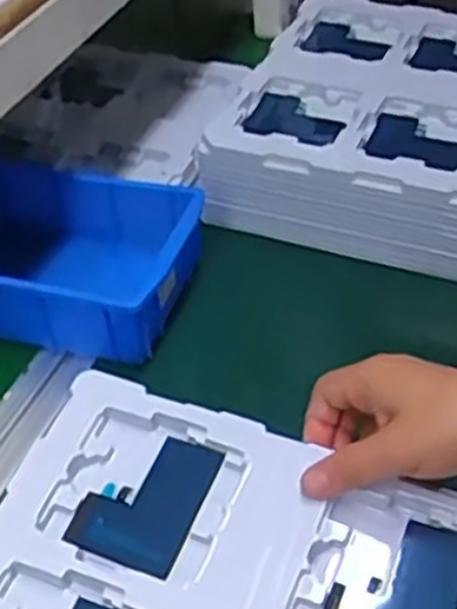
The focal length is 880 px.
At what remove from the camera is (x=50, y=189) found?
26.59 inches

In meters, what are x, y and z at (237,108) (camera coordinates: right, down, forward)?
(0.007, -0.157, 0.711)

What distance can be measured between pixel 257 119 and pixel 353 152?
94 mm

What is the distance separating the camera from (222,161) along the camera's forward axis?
0.675m

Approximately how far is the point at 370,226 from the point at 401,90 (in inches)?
5.35

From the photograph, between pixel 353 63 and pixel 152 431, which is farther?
pixel 353 63

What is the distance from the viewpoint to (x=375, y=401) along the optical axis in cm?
45.1

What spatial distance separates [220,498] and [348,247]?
27.6 cm

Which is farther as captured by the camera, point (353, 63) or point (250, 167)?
point (353, 63)

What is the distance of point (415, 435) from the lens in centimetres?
42.9

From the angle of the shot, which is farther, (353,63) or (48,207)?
(353,63)

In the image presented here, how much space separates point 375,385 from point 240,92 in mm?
359

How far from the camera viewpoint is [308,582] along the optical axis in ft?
1.412

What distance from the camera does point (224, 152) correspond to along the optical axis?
2.196 feet

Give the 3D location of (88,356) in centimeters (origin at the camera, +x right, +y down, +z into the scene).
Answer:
(-9.7, 3.6, 61.3)

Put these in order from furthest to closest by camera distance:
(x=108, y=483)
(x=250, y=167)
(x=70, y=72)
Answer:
1. (x=70, y=72)
2. (x=250, y=167)
3. (x=108, y=483)

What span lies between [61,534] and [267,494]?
111 millimetres

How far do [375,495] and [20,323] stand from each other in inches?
10.91

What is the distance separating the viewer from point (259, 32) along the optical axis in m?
0.950

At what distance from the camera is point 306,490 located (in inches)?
17.85

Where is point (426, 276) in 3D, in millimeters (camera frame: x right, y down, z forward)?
(151, -21, 666)

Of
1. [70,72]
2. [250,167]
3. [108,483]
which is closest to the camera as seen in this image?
[108,483]

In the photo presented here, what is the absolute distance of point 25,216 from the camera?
680 millimetres
